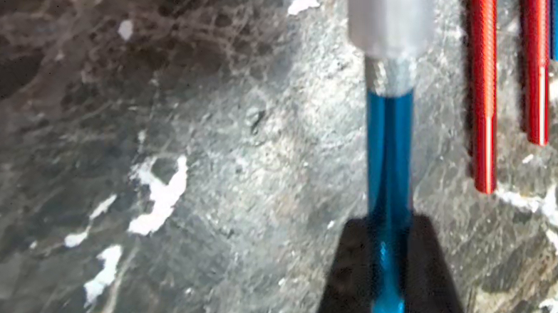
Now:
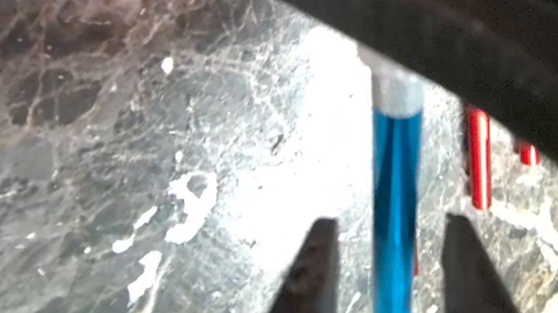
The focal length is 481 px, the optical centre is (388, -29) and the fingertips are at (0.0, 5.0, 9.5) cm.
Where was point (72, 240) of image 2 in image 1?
[14, 234]
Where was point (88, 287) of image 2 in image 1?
[35, 286]
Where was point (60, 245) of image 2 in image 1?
out of view
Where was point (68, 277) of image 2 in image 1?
[11, 276]
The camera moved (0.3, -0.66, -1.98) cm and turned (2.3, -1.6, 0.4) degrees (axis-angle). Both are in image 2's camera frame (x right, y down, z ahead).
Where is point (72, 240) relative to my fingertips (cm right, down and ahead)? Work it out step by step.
Match in image 1: (14, 234)
Lens distortion: small
Corrected for the turn = (14, 234) rotated by (-2.3, 1.6, -0.4) degrees = (29, 256)
Disparity in x = 29 − 72 = -43 px
Pixels from centre = 29 − 388 = -359 px
Depth = (focal length × move right − pixels from centre × move ahead) / disparity = (481 × 0.3 − (-359) × (-1.98)) / (-43) = (144.3 − 710.82) / (-43) = -566.52 / (-43) = 13.2 cm
Right of the camera ≈ -8.7 cm
Down from the camera ≈ 7.0 cm
Offset = (right, down, depth) − fingertips = (-8.7, 7.0, 13.2) − (0.0, 5.0, 9.5) = (-8.7, 2.0, 3.7) cm
Between the fingers? no
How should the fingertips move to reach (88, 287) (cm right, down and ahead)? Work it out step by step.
Match in image 1: (35, 286)
Lens distortion: small
Corrected for the turn = (35, 286) rotated by (-2.3, 1.6, -0.4) degrees = (48, 310)
Disparity in x = 48 − 88 = -40 px
Pixels from centre = 48 − 388 = -340 px
Depth = (focal length × move right − pixels from centre × move ahead) / disparity = (481 × 0.3 − (-340) × (-1.98)) / (-40) = (144.3 − 673.2) / (-40) = -528.9 / (-40) = 13.2 cm
Right of the camera ≈ -8.3 cm
Down from the camera ≈ 8.2 cm
Offset = (right, down, depth) − fingertips = (-8.3, 8.2, 13.2) − (0.0, 5.0, 9.5) = (-8.3, 3.2, 3.7) cm
Between the fingers? no
